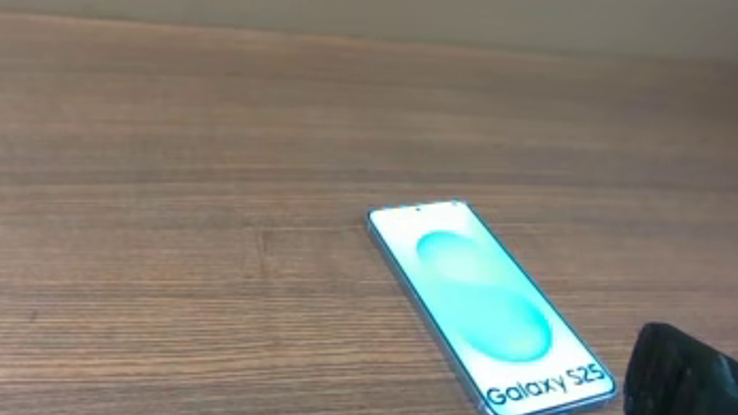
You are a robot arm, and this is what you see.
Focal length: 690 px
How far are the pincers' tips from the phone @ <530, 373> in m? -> 0.260 m
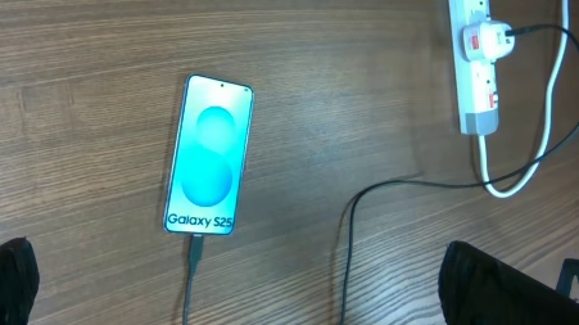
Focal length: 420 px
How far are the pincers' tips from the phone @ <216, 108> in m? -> 0.301 m
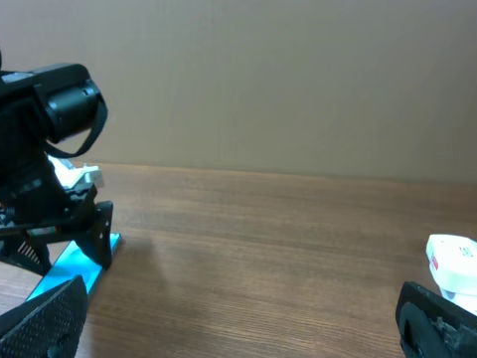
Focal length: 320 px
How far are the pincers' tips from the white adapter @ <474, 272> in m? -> 0.293 m
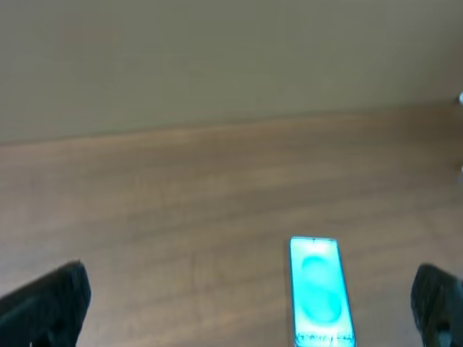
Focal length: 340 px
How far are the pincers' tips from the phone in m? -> 0.348 m
